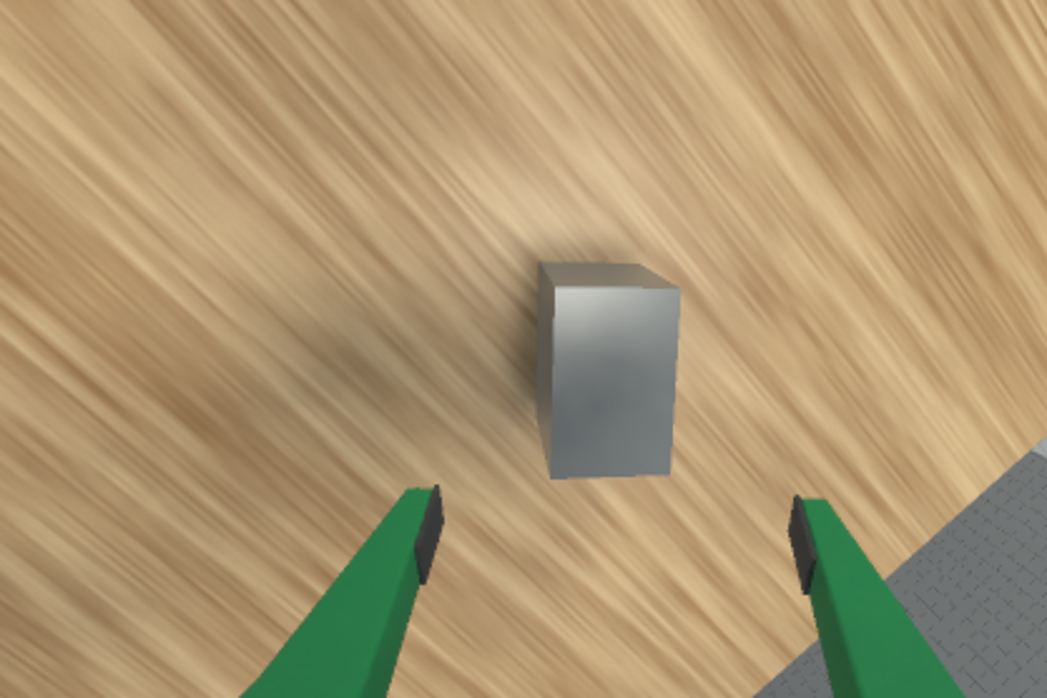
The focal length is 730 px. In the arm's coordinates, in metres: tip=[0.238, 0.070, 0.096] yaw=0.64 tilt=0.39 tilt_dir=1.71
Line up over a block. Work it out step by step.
Block: at (606, 370)
Spot straight below the gripper: (562, 374)
Gap right in the image ≈ 0.013 m
Gap up in the image ≈ 0.001 m
Image right, in the arm's axes = (cos(yaw), sin(yaw)) = (cos(0.64), sin(0.64)) = (0.802, 0.597)
Image up, in the arm's axes = (-sin(yaw), cos(yaw)) = (-0.597, 0.802)
Move = gap right × image right + gap up × image up = 0.013 × (0.802, 0.597) + 0.001 × (-0.597, 0.802) = (0.010, 0.009) m
Goal = tip + move = (0.238, 0.070) + (0.010, 0.009) = (0.248, 0.079) m
Length of the move = √(0.010² + 0.009²) = 0.013 m
Lined up before the move (within 0.02 m)? 0.013 < 0.02, so yes
